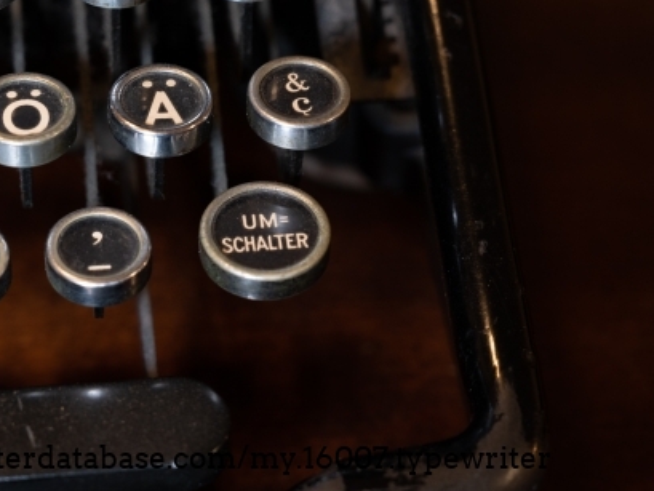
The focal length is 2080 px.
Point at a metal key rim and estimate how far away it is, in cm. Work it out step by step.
Location: (253, 275)
Edges: (199, 251), (330, 247)
Apparent size = √((330 − 199)² + (251 − 247)²) = 131 px
True size ≈ 1.8 cm
Depth = focal length × true size ÷ apparent size = 2080 × 1.8 ÷ 131 = 28.6 cm
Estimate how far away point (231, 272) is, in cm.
27.8
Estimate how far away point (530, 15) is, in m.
0.35
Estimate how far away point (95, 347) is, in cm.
30.8
